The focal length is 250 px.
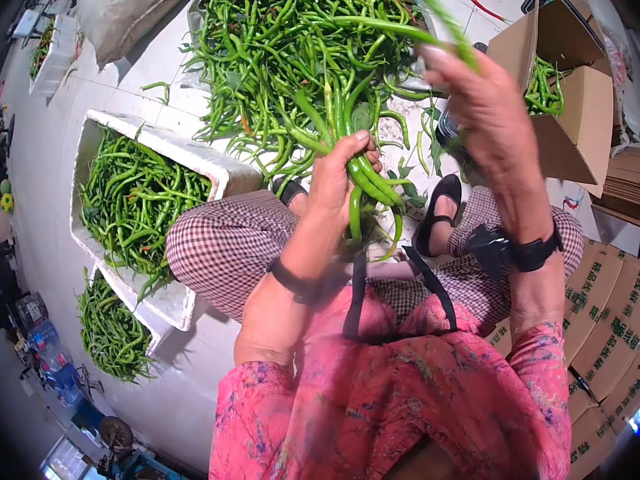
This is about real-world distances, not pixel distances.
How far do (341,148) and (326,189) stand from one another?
0.05 m

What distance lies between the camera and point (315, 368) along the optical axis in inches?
10.43

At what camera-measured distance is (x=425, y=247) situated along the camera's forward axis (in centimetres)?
61.8

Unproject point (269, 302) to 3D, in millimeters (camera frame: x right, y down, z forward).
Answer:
(-64, 78, 298)

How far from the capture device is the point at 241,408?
0.21 meters

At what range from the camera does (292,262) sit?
29.4 cm

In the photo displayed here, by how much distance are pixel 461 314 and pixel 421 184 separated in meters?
0.40

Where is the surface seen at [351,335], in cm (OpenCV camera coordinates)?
(4.6, 14.0, 33.9)

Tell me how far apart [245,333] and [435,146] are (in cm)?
62.8

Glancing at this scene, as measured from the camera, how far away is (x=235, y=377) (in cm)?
25.2

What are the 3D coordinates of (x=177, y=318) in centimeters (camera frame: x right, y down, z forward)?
(-38.2, 21.6, 55.9)

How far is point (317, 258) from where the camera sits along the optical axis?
29.3 centimetres

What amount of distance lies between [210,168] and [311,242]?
276 millimetres

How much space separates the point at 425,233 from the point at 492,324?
1.048 ft

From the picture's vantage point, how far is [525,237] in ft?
0.56

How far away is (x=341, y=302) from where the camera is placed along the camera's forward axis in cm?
40.1

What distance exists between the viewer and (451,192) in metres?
0.60
